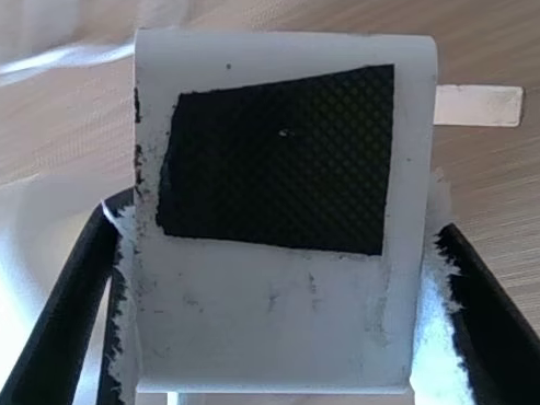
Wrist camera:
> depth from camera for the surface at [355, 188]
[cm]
The surface at [355, 188] sits about 11.3 cm away.
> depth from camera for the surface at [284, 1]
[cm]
The surface at [284, 1] sits about 21.7 cm away.
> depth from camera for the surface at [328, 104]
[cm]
The surface at [328, 104] sits about 11.2 cm away.
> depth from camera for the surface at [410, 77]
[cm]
The surface at [410, 77] sits about 11.2 cm away.
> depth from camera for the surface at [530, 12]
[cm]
The surface at [530, 12] sits about 17.9 cm away.
